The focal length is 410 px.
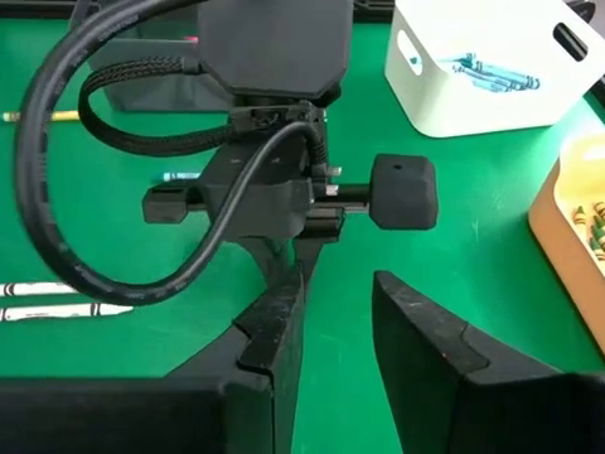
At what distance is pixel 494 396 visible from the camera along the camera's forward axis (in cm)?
5.3

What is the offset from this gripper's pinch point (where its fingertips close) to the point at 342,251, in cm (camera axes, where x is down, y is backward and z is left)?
(0.2, -22.2, -2.0)

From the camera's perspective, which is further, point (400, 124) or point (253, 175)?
point (400, 124)

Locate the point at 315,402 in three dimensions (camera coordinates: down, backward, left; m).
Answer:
(0.114, -0.265, -0.009)

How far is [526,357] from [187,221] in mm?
299

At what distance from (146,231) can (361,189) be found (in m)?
0.176

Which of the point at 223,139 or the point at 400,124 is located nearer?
the point at 223,139

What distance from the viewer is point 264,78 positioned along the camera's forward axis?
0.519 ft

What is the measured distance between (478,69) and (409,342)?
47.9 centimetres

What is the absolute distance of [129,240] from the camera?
320 mm

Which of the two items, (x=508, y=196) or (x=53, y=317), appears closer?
(x=53, y=317)

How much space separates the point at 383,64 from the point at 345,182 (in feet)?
0.630

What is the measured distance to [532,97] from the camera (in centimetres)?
39.3

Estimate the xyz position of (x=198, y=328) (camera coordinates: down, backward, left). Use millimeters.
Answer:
(71, -286, 72)

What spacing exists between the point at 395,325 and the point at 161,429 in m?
0.060

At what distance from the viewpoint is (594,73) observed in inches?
15.51

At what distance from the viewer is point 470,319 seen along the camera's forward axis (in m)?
0.307

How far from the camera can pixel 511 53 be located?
0.474 metres

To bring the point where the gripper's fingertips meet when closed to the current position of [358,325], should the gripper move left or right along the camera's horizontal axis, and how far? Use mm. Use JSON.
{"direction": "right", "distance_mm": 29}

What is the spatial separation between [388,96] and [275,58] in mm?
318

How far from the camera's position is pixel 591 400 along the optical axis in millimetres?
38

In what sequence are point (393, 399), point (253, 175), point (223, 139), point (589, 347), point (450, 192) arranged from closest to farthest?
point (393, 399) < point (253, 175) < point (223, 139) < point (589, 347) < point (450, 192)

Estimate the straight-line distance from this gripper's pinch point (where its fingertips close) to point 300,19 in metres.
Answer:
0.105

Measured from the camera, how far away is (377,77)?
46.3cm

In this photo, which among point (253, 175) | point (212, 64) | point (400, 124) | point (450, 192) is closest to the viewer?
point (212, 64)

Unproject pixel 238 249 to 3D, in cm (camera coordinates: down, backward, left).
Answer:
(1.7, -32.3, 5.0)

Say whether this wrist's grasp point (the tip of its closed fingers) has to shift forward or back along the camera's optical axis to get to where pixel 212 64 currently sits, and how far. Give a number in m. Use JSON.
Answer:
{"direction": "forward", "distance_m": 0.047}
